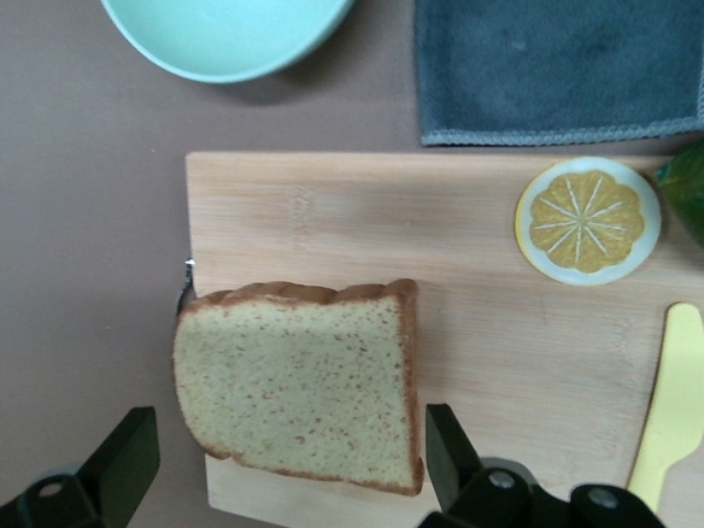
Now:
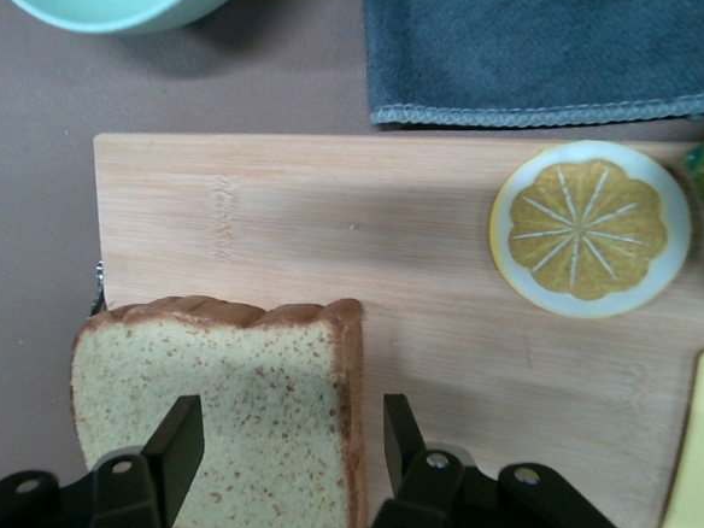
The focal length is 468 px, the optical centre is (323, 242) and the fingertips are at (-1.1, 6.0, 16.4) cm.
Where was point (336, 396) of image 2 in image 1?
[401, 353]
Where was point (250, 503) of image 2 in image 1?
[328, 442]
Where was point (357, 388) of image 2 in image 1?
[414, 347]
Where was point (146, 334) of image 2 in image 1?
[241, 313]
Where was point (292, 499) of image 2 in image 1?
[364, 436]
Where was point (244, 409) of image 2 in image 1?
[325, 368]
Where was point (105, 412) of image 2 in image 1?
[203, 379]
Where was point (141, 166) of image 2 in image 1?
[229, 179]
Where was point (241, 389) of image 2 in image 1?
[323, 353]
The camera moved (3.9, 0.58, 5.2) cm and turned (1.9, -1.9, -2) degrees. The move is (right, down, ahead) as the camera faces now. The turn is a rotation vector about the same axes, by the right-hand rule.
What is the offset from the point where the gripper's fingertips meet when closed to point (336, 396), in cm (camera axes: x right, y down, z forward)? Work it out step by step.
Match in image 1: (401, 353)
Lens distortion: small
With the camera's turn undone = (401, 353) rotated by (-1.9, 1.9, 2) degrees = (414, 373)
Disparity in x = 414 - 336 = 78 px
Pixels from centre = 414 - 323 = 91 px
Depth = (focal length * move right - pixels from centre * move ahead) / disparity = (468 * 3.9 - 91 * 5.2) / 78 = (1825.2 - 473.2) / 78 = 1352 / 78 = 17.3 cm
Right of the camera = (x - centre x) * depth / focal length = (336 - 323) * 17.3 / 468 = 0.5 cm
Down from the camera = (y - centre y) * depth / focal length = (396 - 242) * 17.3 / 468 = 5.7 cm
From the fingertips = (right, down, depth) - fingertips = (0.5, 5.7, 17.3) - (-1.1, 6.0, 16.4) = (1.6, -0.3, 0.9) cm
If I closed now, would that point be between the fingertips? maybe
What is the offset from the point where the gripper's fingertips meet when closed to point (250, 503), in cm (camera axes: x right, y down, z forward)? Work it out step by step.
Match in image 1: (328, 442)
Lens distortion: small
With the camera's turn undone = (328, 442) rotated by (-1.9, 1.9, 2) degrees = (336, 461)
Disparity in x = 336 - 250 = 86 px
Pixels from centre = 336 - 323 = 13 px
Depth = (focal length * move right - pixels from centre * move ahead) / disparity = (468 * 3.9 - 13 * 5.2) / 86 = (1825.2 - 67.6) / 86 = 1757.6 / 86 = 20.4 cm
Right of the camera = (x - centre x) * depth / focal length = (250 - 323) * 20.4 / 468 = -3.2 cm
Down from the camera = (y - centre y) * depth / focal length = (503 - 242) * 20.4 / 468 = 11.4 cm
From the fingertips = (right, down, depth) - fingertips = (-3.2, 11.4, 20.4) - (-1.1, 6.0, 16.4) = (-2.1, 5.4, 4.0) cm
If I closed now, would that point be between the fingertips? no
